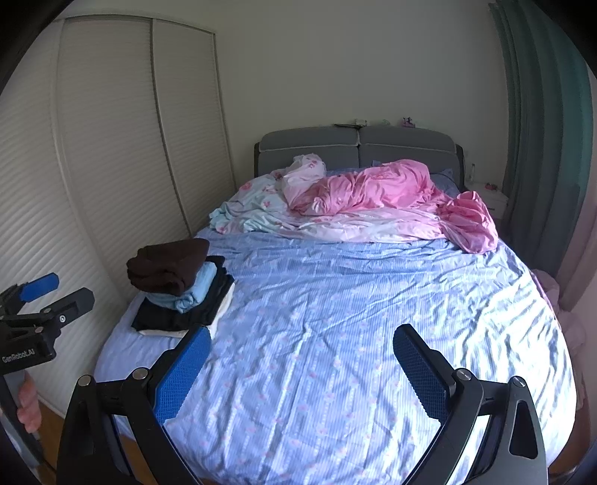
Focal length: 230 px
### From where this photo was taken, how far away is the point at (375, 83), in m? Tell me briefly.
Roughly 1.56 meters.

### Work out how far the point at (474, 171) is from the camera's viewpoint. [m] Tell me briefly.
1.70 meters or so.

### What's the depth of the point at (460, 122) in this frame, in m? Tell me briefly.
1.50 meters, roughly.

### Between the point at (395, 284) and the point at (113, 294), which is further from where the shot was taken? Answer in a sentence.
That would be the point at (113, 294).

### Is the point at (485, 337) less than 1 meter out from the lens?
yes

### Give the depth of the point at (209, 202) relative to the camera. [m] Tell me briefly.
Close to 2.06 meters.

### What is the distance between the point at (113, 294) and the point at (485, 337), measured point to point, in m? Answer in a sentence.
I'd say 1.81 meters.

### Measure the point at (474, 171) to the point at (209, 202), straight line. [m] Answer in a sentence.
They're about 2.65 meters apart.

